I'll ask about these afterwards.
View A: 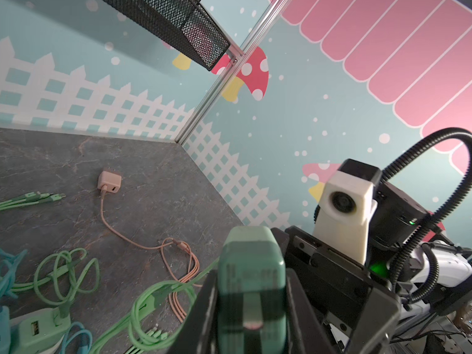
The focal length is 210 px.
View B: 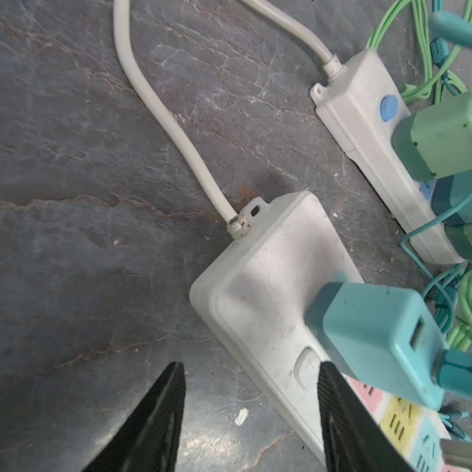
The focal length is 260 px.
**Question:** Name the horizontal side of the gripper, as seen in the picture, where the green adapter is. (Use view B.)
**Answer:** right

